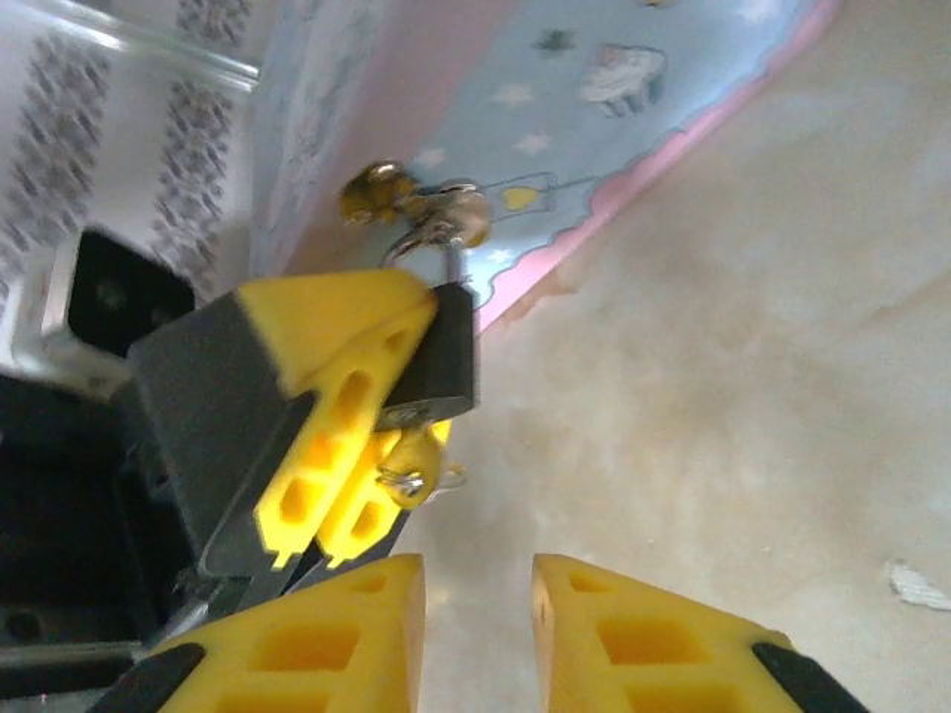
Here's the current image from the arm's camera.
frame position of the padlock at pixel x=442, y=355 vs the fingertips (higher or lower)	higher
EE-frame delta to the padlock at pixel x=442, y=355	left: 0.8cm; up: 1.8cm; forward: 4.7cm
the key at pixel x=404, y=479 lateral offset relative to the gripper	left: 1.7cm
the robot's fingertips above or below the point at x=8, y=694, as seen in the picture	above
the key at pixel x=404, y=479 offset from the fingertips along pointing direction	3.9cm
